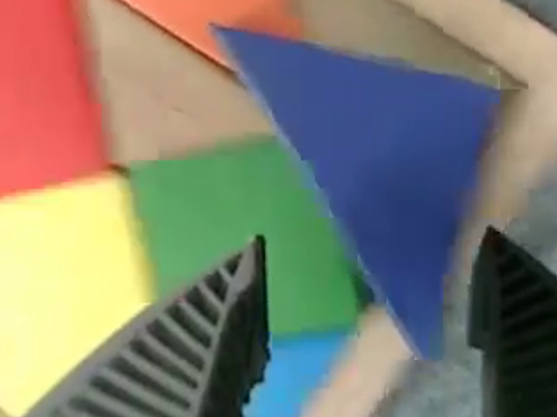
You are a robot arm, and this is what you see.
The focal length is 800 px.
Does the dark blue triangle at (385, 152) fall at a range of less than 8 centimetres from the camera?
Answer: nope
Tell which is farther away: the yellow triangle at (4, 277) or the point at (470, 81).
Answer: the yellow triangle at (4, 277)
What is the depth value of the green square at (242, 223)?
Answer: 14.6 centimetres
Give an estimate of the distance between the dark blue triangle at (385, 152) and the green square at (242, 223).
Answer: 3.1 centimetres
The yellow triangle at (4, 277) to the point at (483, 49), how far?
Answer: 9.7 centimetres
